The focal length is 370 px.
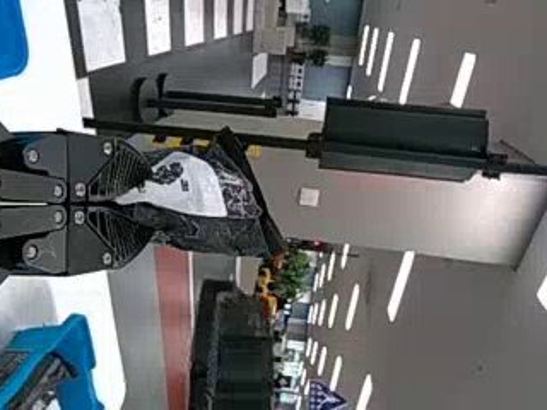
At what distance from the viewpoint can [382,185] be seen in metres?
2.495

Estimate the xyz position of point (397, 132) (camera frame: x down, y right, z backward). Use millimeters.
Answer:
(-323, 549, -1645)

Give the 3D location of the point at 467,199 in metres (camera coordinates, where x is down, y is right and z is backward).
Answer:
(-0.039, 1.280, -2.447)

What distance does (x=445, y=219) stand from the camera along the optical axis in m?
2.525

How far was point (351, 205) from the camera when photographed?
2581 millimetres

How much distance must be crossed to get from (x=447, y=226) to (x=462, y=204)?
0.607 ft

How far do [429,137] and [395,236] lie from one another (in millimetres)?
1151

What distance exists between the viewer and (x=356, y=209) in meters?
2.586

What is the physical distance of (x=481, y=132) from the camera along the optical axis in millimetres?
1608

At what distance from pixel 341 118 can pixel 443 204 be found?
4.078ft

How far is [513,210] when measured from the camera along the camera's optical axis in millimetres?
2446

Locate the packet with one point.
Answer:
(204, 202)

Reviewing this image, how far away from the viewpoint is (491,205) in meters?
2.453

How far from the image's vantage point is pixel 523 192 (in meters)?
2.387

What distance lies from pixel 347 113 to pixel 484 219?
1.477 meters
